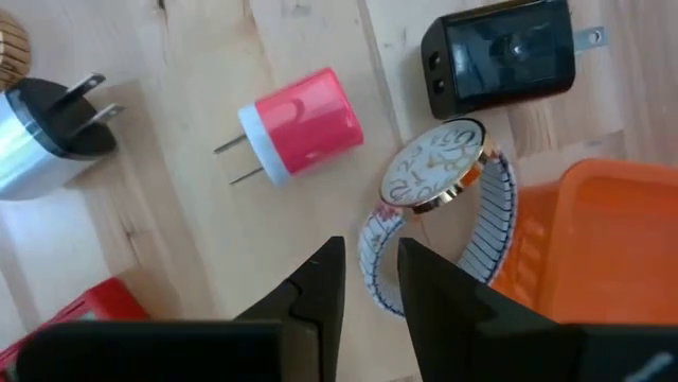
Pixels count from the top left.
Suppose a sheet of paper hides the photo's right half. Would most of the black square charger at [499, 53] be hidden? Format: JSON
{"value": "yes"}
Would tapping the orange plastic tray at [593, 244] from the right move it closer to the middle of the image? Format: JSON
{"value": "yes"}
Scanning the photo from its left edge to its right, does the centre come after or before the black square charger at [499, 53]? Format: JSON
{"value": "before"}
